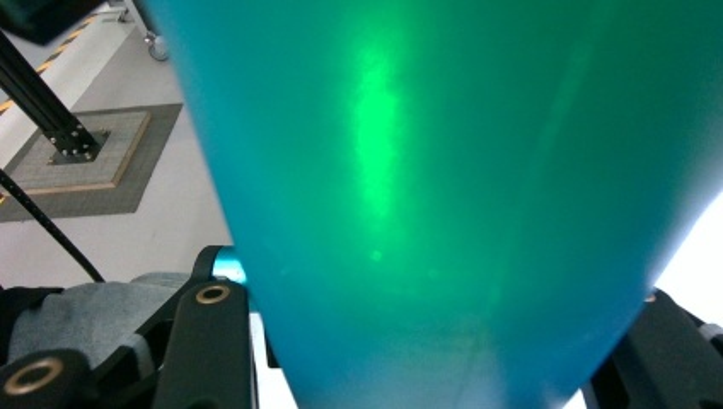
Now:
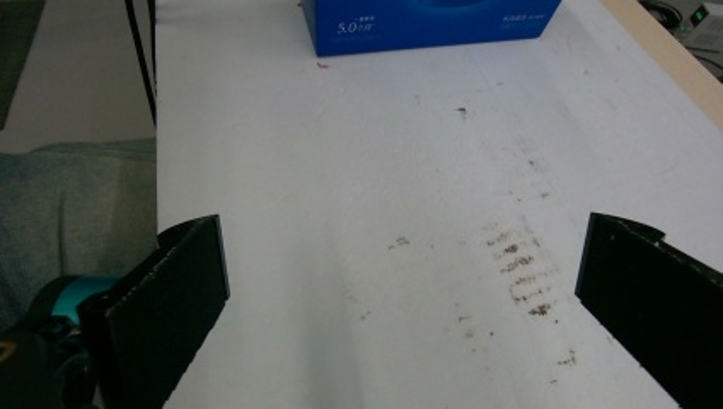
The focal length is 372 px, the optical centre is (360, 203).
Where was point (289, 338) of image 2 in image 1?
out of view
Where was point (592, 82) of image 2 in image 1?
out of view
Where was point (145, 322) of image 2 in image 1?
on the gripper
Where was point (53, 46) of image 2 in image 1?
[183, 141]
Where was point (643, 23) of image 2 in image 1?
out of view
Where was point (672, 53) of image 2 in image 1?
out of view
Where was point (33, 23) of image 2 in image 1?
[172, 122]
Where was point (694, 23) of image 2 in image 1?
out of view
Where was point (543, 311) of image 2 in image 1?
out of view
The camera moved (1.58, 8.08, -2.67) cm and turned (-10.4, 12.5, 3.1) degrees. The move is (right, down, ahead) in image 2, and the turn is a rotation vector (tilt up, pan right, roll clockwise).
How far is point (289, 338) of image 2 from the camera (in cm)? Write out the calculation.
Match in image 1: out of view, so can't triangulate
Depth by eye ~ 22.7 cm
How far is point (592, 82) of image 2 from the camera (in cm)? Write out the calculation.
Match in image 1: out of view, so can't triangulate
Depth by eye ~ 37.0 cm
